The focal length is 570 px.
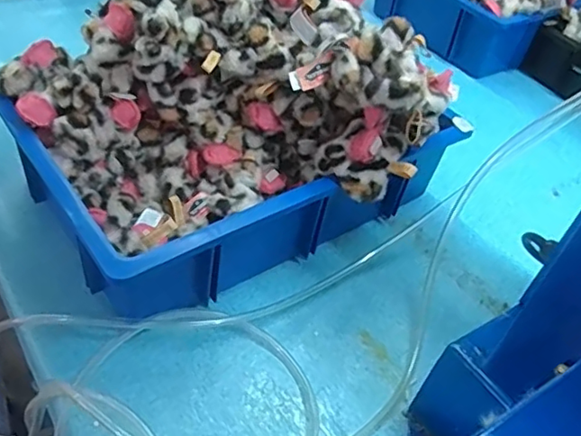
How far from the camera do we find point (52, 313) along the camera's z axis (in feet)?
1.726

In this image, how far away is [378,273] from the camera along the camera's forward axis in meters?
0.629

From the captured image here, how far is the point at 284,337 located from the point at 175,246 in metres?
0.153

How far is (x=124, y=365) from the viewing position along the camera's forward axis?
0.499 m

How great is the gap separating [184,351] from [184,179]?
0.586 ft

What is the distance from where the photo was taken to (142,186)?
599 mm

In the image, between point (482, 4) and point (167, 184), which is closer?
point (167, 184)

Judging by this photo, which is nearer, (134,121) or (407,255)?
(134,121)

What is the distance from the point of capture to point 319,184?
1.811 ft

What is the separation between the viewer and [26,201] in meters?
0.620

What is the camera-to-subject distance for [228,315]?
551mm

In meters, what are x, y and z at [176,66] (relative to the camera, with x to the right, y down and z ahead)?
(-0.109, -0.143, 0.533)

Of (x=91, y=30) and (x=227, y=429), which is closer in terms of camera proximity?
(x=227, y=429)

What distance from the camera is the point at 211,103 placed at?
0.585 metres

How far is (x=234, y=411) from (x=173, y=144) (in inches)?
10.99

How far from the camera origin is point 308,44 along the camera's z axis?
1.852ft

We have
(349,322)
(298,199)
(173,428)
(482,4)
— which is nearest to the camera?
(173,428)

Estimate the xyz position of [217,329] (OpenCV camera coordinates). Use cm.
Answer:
(-7.1, 10.6, 54.0)

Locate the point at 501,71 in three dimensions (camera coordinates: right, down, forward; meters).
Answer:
(0.362, -0.253, 1.010)

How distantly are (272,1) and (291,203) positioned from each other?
204mm

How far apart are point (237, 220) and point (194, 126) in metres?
0.135

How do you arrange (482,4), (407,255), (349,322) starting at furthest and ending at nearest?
(482,4) → (407,255) → (349,322)

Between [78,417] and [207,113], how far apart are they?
1.012 feet
